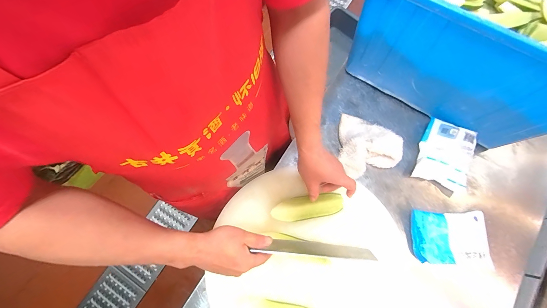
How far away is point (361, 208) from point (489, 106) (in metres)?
0.337

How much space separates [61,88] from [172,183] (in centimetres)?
23.4

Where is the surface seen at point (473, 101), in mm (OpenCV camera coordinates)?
(422, -111, 515)

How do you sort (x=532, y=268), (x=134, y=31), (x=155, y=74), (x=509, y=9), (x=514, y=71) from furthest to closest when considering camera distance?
(x=532, y=268)
(x=509, y=9)
(x=514, y=71)
(x=155, y=74)
(x=134, y=31)

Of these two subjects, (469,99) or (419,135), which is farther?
(419,135)

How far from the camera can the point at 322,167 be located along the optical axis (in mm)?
458

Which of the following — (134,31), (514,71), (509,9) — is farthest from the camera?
(509,9)

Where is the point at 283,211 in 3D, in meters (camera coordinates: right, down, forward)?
(0.021, 0.124, 0.521)

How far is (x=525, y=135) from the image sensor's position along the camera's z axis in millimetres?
511

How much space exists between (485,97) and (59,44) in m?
0.656

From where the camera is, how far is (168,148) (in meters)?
0.273

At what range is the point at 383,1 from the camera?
1.407ft

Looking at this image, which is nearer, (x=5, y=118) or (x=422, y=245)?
(x=5, y=118)

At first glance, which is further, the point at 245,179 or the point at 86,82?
the point at 245,179

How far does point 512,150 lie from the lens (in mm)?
621

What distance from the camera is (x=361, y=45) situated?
0.553m

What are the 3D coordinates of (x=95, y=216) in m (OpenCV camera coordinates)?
(-0.229, 0.080, 0.314)

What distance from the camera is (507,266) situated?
22.27 inches

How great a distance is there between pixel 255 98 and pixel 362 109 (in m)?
0.413

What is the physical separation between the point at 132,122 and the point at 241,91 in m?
0.127

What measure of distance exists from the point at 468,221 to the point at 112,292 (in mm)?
1547

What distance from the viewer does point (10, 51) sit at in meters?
0.145

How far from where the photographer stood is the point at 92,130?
8.43 inches
